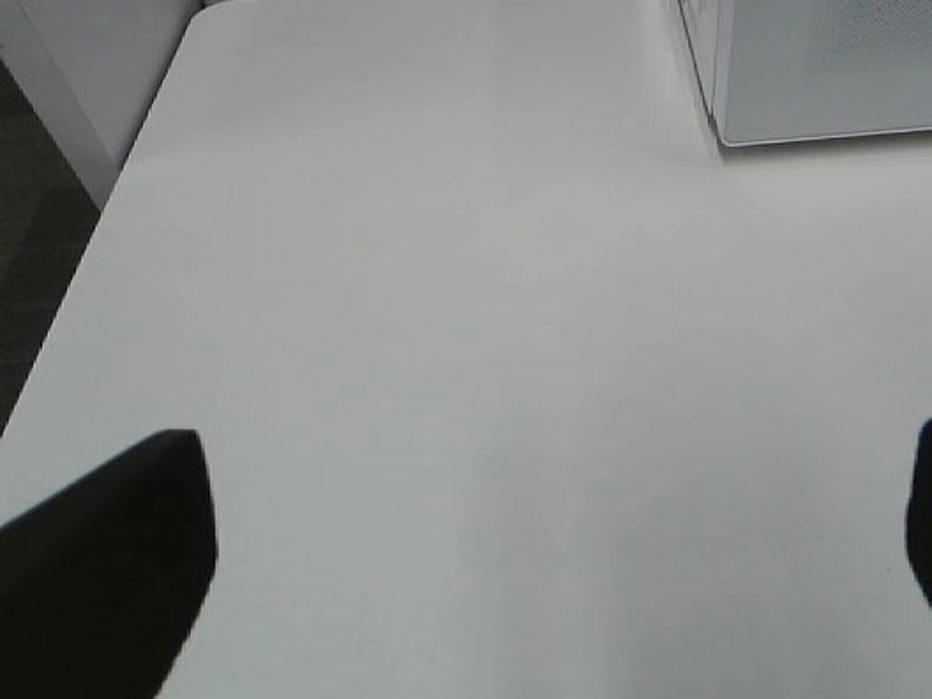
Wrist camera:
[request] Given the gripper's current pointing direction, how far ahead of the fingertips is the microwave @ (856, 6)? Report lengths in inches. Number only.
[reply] 13.7
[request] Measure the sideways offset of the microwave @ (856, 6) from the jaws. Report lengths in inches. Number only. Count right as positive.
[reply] 6.0
